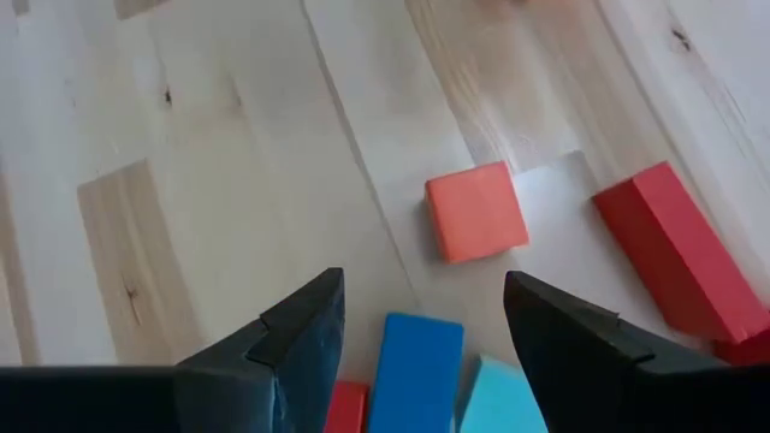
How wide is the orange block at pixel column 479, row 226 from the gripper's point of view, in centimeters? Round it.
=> I'd put it at 3 cm.
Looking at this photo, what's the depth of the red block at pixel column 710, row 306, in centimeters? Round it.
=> Looks like 12 cm.
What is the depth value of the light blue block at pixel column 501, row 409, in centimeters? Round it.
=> Estimated at 14 cm.
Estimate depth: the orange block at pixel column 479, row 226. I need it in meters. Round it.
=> Close to 0.13 m.
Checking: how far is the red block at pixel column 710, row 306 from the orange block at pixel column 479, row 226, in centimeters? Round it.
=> Roughly 8 cm.
